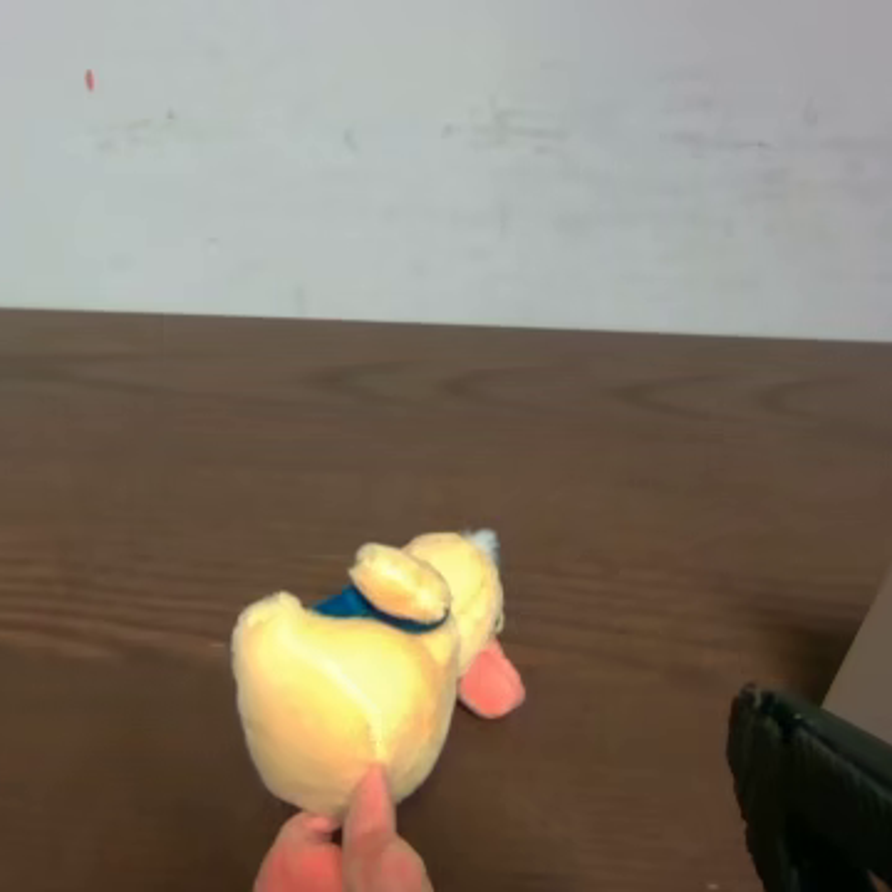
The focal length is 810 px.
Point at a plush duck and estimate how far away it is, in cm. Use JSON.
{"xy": [355, 667], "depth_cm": 23.7}
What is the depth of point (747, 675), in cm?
32.2
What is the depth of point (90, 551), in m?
0.38
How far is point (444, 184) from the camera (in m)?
0.54
